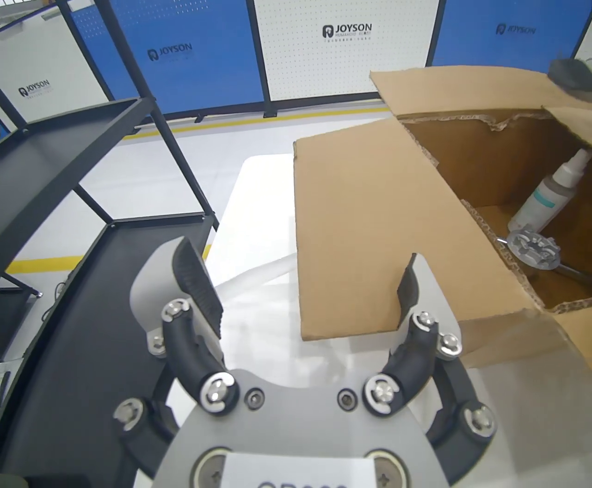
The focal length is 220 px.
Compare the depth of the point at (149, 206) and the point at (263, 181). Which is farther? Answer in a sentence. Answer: The farther one is the point at (149, 206).
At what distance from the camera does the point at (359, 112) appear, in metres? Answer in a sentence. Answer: The depth is 2.05 m.
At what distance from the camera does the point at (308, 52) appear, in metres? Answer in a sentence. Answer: I'd say 1.82 m.
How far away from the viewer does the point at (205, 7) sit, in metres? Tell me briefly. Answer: Around 1.58 m.
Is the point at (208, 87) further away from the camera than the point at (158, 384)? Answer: Yes.
